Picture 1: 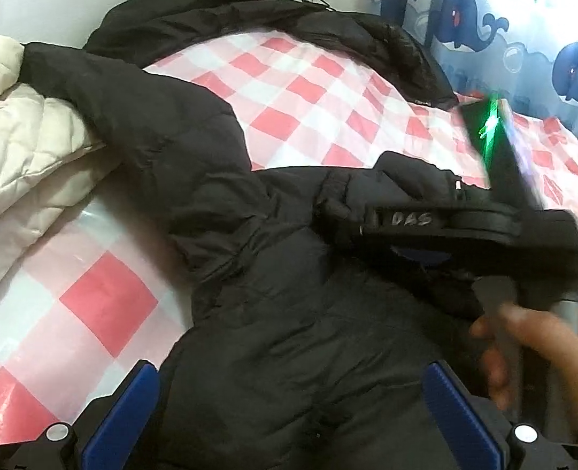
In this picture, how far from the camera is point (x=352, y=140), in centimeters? Looks like 46.6 cm.
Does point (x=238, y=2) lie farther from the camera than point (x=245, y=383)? yes
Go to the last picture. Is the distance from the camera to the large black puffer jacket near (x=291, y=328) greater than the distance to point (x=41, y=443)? yes
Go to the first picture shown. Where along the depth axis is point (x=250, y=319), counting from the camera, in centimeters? That's 17.5 cm.
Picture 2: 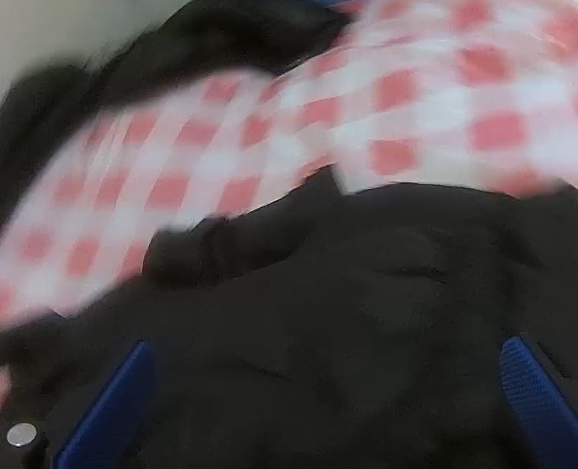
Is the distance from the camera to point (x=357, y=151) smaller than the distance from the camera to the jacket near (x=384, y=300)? no
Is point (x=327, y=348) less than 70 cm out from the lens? yes
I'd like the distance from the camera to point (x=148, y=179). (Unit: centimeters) About 62.2 cm from the camera.
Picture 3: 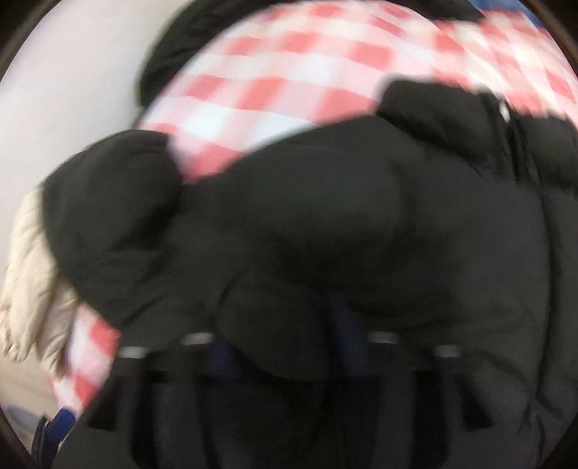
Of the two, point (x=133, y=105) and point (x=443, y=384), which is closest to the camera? Point (x=443, y=384), I think.
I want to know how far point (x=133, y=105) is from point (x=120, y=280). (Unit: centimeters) Around 52.0 cm, point to point.
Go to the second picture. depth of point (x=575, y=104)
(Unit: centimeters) 32.1 cm or so.
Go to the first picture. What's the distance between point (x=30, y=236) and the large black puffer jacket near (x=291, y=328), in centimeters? About 17.8 cm apart.
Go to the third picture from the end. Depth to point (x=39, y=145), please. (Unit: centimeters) Somewhere near 14.9 cm.
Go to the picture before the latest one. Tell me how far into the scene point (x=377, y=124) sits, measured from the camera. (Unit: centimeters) 47.6 cm or so.
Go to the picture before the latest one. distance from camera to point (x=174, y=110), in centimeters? It's roughly 68.9 cm from the lens.
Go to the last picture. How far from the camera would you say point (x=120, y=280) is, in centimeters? Approximately 9.4 cm.
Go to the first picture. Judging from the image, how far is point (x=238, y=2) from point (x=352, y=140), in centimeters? Somewhere around 34.4 cm.
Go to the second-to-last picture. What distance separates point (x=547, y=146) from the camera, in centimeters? 31.2 cm or so.
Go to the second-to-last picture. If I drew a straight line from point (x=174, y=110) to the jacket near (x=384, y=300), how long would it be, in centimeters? roughly 53.5 cm
